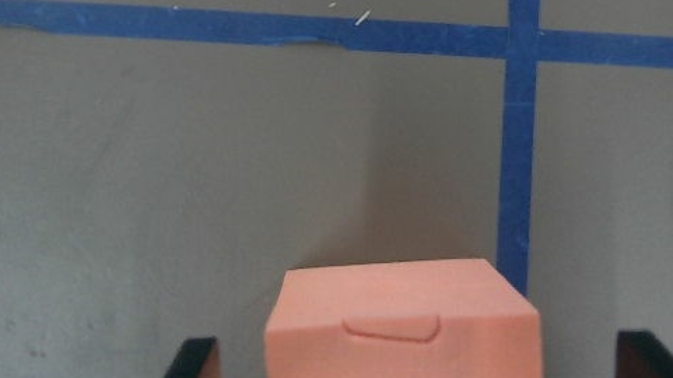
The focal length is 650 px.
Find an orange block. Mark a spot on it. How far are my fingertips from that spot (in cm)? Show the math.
Where the fingertips would meet: pixel (413, 349), depth ≈ 16.0 cm
Orange block: pixel (416, 354), depth ≈ 14.0 cm
Forward = object depth - fingertip depth = 14.0 - 16.0 = -2.0 cm
Right of the fingertips ≈ -0.1 cm
Down from the fingertips ≈ -0.6 cm
Distance = sqrt(forward^2 + right^2 + down^2) = sqrt((-2.0)^2 + (-0.1)^2 + (-0.6)^2) = 2.1 cm
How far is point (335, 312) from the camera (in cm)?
14.6
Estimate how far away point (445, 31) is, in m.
0.199
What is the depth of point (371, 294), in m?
0.160
